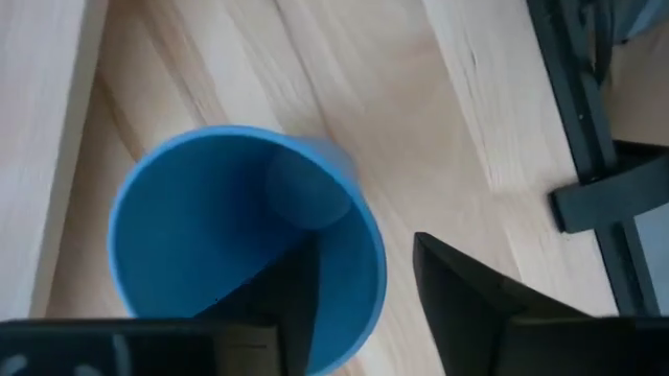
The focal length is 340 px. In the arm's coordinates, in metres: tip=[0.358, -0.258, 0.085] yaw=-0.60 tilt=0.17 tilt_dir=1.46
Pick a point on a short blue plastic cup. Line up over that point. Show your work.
Short blue plastic cup: at (237, 188)
Going straight down, the gripper lands at: (368, 250)
Offset right in the picture ≈ -0.064 m
Offset up in the picture ≈ 0.010 m
Picture right, in the arm's axes = (cos(yaw), sin(yaw)) = (cos(-0.60), sin(-0.60)) = (0.825, -0.565)
Picture up, in the arm's axes = (-sin(yaw), cos(yaw)) = (0.565, 0.825)
Move = offset right · picture right + offset up · picture up = -0.064 · (0.825, -0.565) + 0.010 · (0.565, 0.825) = (-0.047, 0.044) m
Goal = tip + move = (0.358, -0.258) + (-0.047, 0.044) = (0.311, -0.214) m
Distance to move = √((-0.047)² + 0.044²) = 0.064 m
Lined up before moving (within 0.02 m)? 0.064 ≥ 0.02, so no
